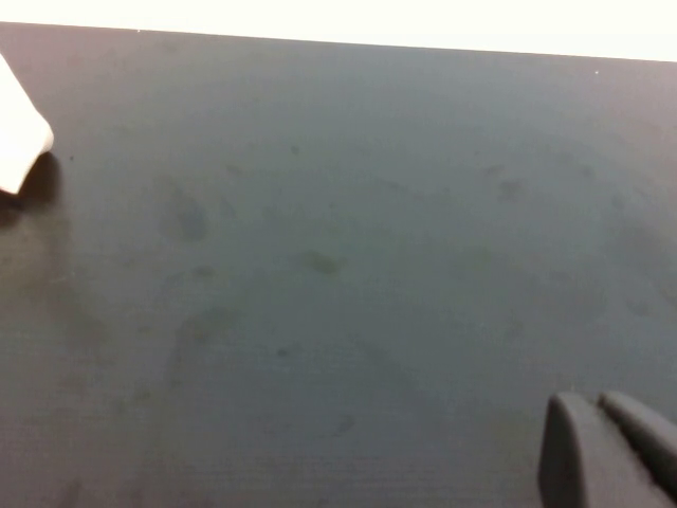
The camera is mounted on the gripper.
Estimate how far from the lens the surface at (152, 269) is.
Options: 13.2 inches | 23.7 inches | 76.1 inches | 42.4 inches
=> 13.2 inches
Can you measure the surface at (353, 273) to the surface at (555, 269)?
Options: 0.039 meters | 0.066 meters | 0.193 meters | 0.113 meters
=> 0.113 meters
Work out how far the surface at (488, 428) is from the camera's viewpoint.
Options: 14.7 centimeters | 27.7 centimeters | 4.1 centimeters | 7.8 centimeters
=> 27.7 centimeters
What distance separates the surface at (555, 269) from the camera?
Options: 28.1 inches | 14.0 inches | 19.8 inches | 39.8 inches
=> 14.0 inches
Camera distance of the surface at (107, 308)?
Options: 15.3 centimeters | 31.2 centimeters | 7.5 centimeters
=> 31.2 centimeters
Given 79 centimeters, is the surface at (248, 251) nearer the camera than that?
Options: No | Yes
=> Yes
